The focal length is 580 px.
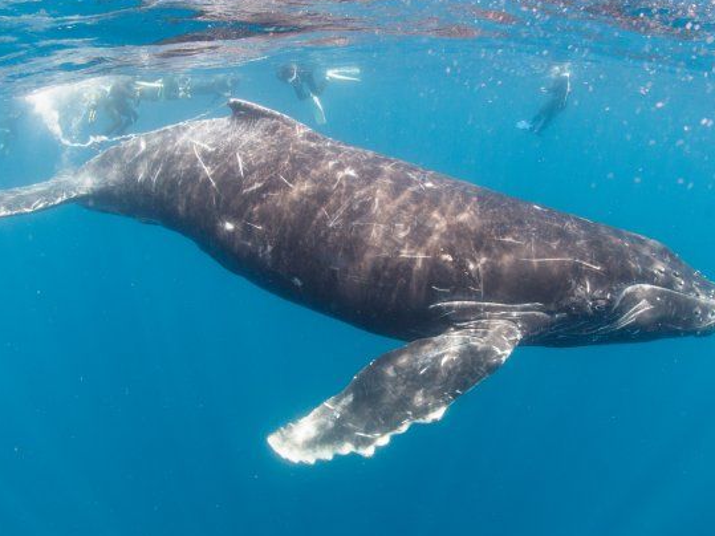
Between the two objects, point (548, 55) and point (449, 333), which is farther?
point (548, 55)

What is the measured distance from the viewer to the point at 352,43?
28354 millimetres

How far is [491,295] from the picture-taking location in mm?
7476

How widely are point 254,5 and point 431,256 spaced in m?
15.1

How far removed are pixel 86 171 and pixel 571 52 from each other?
27.6m

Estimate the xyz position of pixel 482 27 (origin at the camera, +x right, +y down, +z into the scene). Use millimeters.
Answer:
(5627, -10775, 25738)

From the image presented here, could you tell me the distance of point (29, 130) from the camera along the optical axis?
1675 inches

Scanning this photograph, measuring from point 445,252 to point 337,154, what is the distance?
2.39 metres

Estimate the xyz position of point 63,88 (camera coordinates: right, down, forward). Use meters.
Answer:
(-13.91, -8.55, 29.51)

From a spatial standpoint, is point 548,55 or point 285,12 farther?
point 548,55

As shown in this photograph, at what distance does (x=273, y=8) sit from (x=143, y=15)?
13.2ft

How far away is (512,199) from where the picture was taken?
8279mm

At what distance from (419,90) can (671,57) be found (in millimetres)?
32766

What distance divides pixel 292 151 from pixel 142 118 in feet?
177

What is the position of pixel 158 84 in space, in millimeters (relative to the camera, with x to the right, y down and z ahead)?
(-10516, -9814, 32560)

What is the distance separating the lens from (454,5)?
21.6m

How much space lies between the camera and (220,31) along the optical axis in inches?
886

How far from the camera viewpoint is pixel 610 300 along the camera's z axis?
301 inches

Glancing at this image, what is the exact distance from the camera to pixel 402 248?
7558 mm

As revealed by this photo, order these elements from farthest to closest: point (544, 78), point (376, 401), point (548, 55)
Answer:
point (544, 78) → point (548, 55) → point (376, 401)

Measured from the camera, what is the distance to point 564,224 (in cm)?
802

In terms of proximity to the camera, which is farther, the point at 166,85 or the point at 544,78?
the point at 544,78

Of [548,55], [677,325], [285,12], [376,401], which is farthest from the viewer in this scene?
[548,55]
